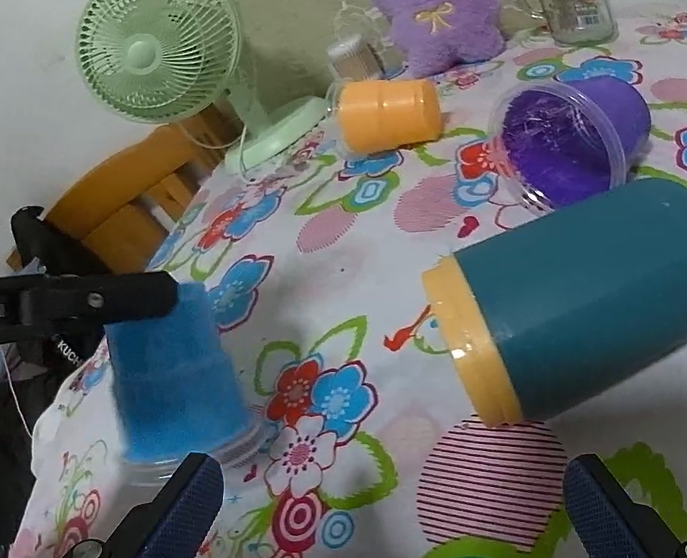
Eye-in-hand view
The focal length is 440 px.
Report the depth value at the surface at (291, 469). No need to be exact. Around 19cm.
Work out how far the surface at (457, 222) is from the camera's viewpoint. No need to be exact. Around 26cm.
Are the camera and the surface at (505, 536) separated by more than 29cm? No.
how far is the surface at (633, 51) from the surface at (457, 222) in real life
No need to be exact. Around 29cm.
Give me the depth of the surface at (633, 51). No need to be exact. Around 32cm.
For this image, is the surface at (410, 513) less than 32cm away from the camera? Yes.
